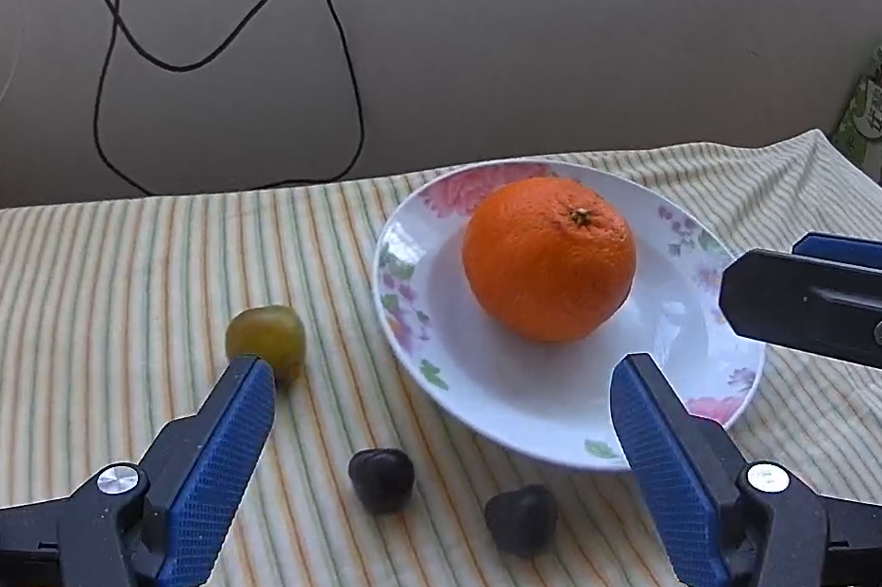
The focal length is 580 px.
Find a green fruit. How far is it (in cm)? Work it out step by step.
Location: (273, 334)
Edge pixels: (234, 318), (304, 358)
Apparent span = √((304 − 234)² + (358 − 318)²) = 81 px
True span ≈ 3.1 cm
Depth = focal length × true span ÷ apparent span = 580 × 3.1 ÷ 81 = 22.2 cm
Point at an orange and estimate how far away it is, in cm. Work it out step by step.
Location: (551, 258)
Edge pixels: (486, 196), (608, 318)
Apparent span = √((608 − 486)² + (318 − 196)²) = 173 px
True span ≈ 7.1 cm
Depth = focal length × true span ÷ apparent span = 580 × 7.1 ÷ 173 = 23.8 cm
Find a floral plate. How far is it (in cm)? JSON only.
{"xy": [535, 398], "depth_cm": 22.2}
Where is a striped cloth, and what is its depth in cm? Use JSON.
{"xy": [26, 347], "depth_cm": 20.6}
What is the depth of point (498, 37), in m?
0.519
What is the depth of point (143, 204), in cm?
28.8
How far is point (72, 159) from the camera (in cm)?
45.0
